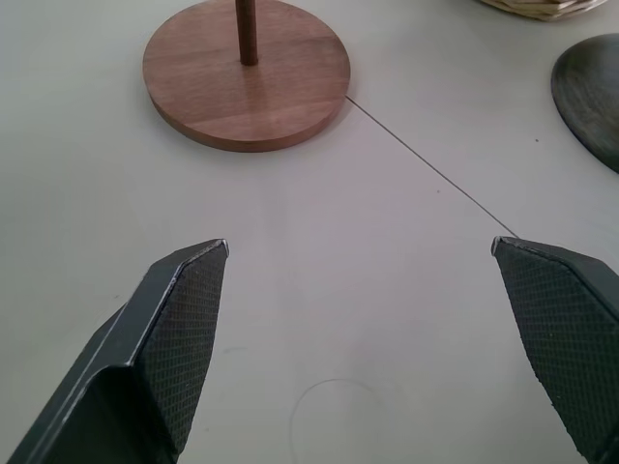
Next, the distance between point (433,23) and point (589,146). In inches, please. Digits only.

6.1

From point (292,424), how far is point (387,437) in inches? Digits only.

1.6

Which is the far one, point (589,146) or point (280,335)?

point (589,146)

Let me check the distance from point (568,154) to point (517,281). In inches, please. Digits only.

9.0

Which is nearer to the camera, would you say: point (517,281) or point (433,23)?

point (517,281)

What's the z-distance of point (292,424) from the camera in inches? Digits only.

6.3

